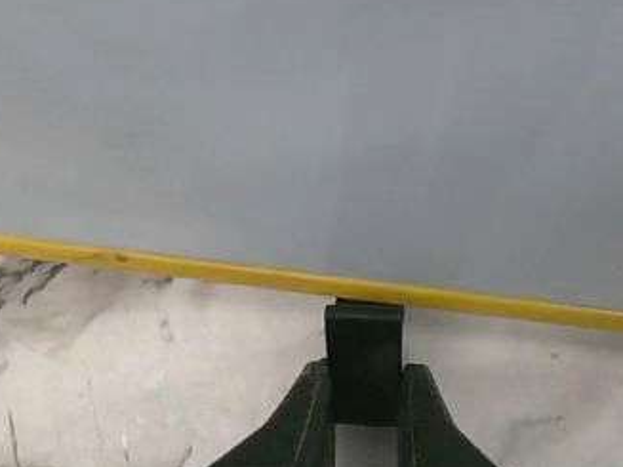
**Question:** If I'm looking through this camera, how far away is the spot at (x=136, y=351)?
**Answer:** The spot at (x=136, y=351) sits 163 mm from the camera.

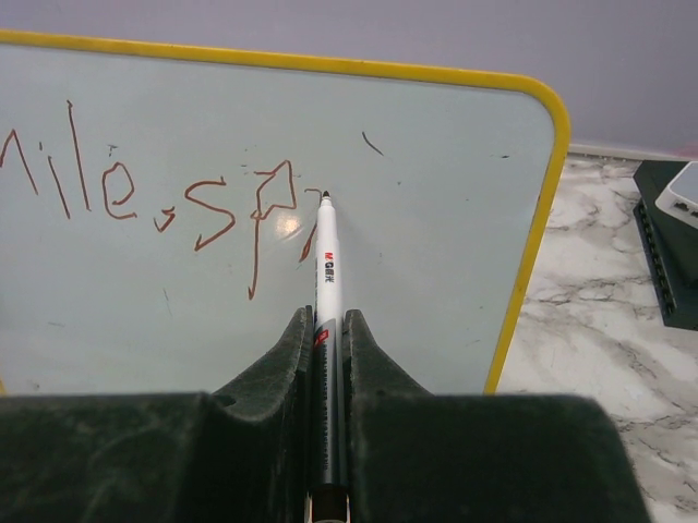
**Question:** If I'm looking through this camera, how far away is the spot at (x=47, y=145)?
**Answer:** The spot at (x=47, y=145) sits 222 mm from the camera.

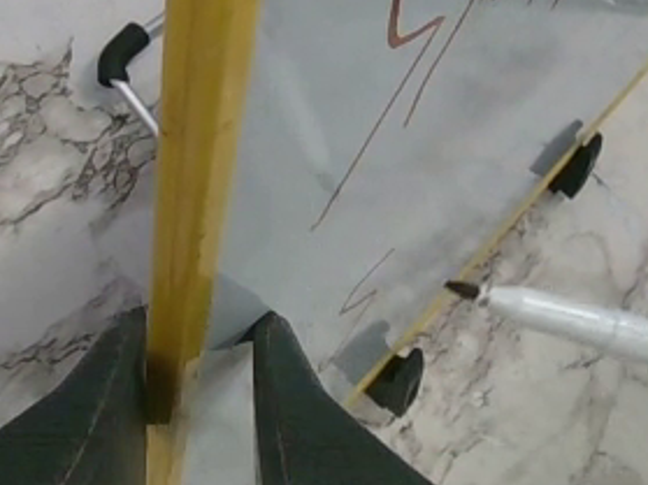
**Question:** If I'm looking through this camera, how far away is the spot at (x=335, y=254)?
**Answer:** The spot at (x=335, y=254) sits 163 mm from the camera.

